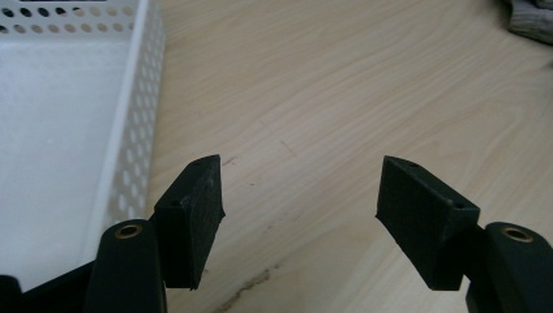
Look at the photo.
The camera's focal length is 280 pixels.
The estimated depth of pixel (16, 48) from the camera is 27cm.
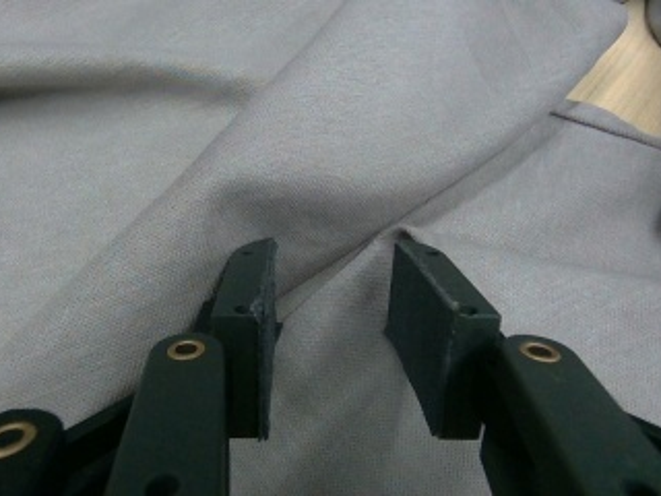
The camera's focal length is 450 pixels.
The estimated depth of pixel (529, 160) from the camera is 13cm.
